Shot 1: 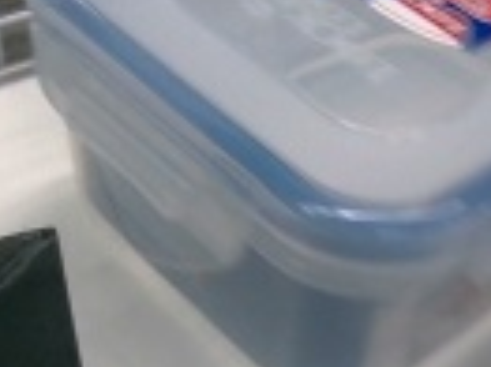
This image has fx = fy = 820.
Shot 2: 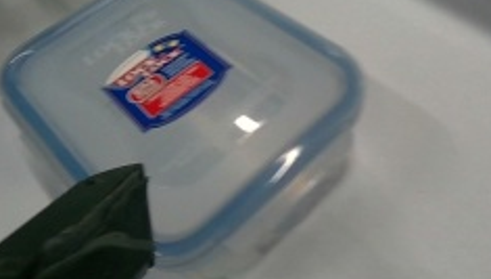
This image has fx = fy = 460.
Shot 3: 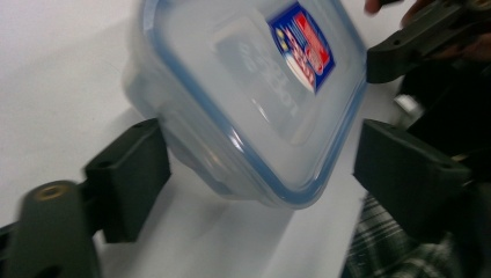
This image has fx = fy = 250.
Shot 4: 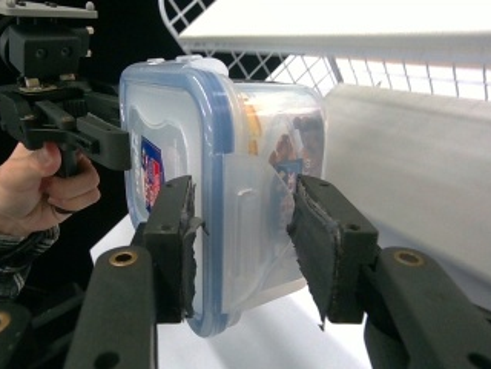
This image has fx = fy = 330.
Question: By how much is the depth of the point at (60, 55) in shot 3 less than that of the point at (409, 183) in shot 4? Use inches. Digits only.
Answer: 7.6

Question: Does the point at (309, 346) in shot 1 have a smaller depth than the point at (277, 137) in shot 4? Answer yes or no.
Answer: no

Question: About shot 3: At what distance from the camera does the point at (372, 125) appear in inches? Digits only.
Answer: 3.8

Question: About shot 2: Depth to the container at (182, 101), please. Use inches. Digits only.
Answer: 6.2

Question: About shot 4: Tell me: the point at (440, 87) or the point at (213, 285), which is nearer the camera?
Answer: point at (213, 285)

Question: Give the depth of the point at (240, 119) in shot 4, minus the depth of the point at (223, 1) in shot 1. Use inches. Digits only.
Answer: -2.5

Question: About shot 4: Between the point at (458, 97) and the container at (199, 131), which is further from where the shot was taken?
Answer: point at (458, 97)

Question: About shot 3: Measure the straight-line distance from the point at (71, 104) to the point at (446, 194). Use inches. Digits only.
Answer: 5.8

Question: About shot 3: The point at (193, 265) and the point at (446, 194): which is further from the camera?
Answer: point at (193, 265)

